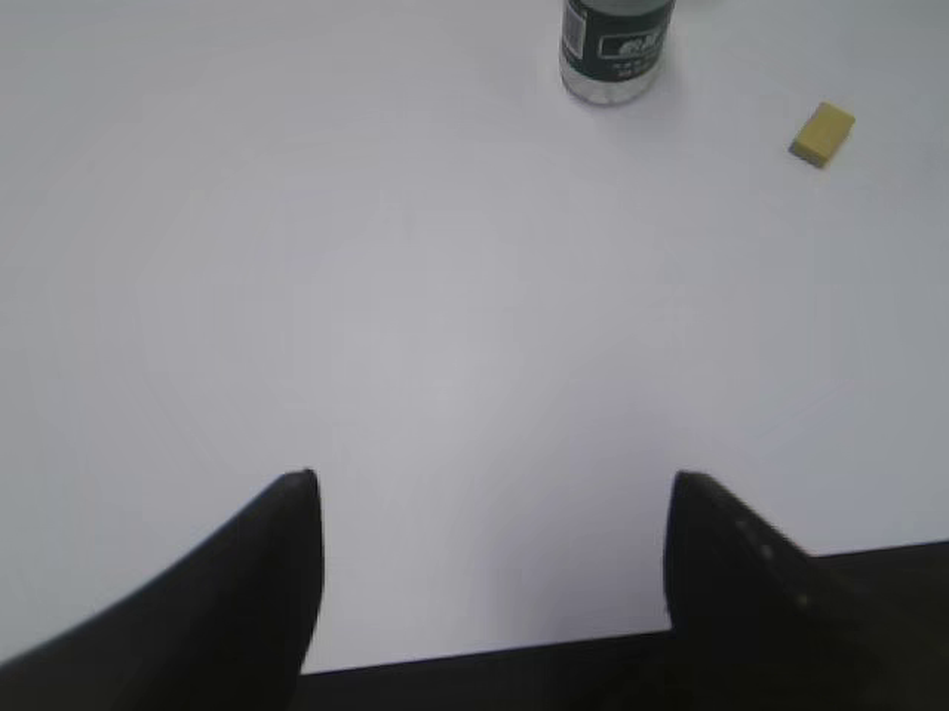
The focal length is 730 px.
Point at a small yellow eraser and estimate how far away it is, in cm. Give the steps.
Location: (825, 132)
Edge pixels: (805, 158), (841, 110)
Span in the image = √((841 - 805)² + (158 - 110)²) = 60 px
Physical span ≈ 3.5 cm
Distance from the camera = focal length × physical span / span in the image = 730 × 3.5 / 60 = 42.6 cm
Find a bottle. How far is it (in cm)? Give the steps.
Location: (611, 48)
Edge pixels: (561, 52), (660, 52)
Span in the image = 660 - 561 = 99 px
Physical span ≈ 5.5 cm
Distance from the camera = focal length × physical span / span in the image = 730 × 5.5 / 99 = 40.6 cm
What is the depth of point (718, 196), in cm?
41.5
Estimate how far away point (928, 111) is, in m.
0.424
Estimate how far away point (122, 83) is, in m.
0.470
